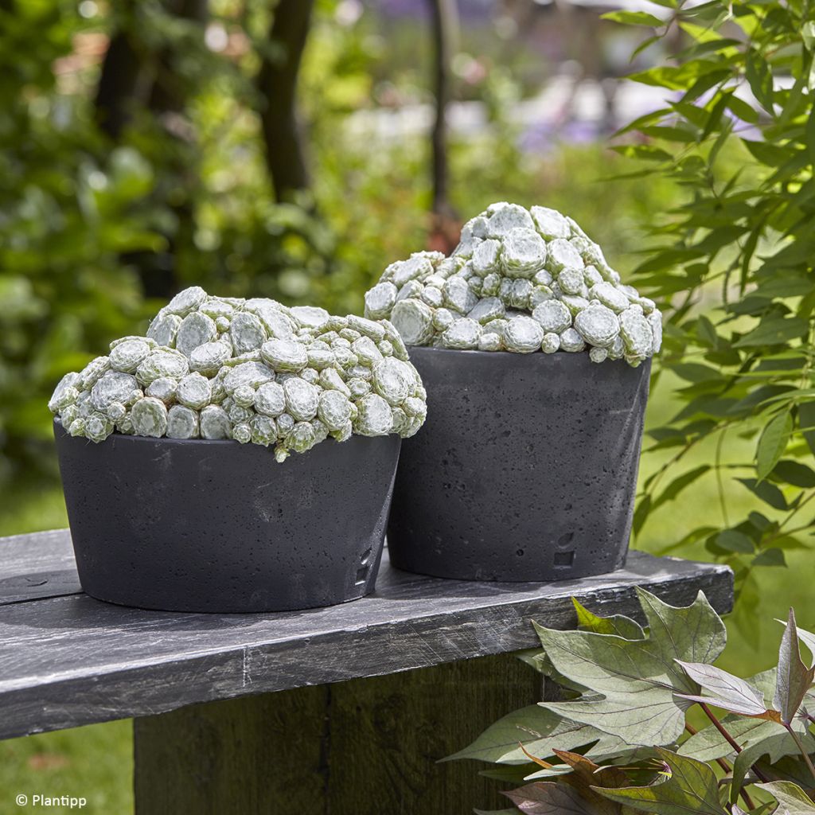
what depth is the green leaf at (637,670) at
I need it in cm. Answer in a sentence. The green leaf at (637,670) has a depth from the camera of 116.8 cm.
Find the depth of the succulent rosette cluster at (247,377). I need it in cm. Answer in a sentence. The distance from the camera to the succulent rosette cluster at (247,377) comes out to 118.5 cm.
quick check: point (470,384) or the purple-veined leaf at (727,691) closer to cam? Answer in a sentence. In the comparison between point (470,384) and the purple-veined leaf at (727,691), the closer to the camera is the purple-veined leaf at (727,691).
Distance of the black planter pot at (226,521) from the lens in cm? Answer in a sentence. Relative to the camera, the black planter pot at (226,521) sits at a depth of 118.8 cm.
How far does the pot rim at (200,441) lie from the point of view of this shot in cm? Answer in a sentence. From the look of it, the pot rim at (200,441) is 117.4 cm from the camera.
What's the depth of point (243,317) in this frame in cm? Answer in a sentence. Looking through the camera, point (243,317) is about 122.2 cm away.
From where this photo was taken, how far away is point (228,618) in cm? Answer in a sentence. The camera is separated from point (228,618) by 120.3 cm.
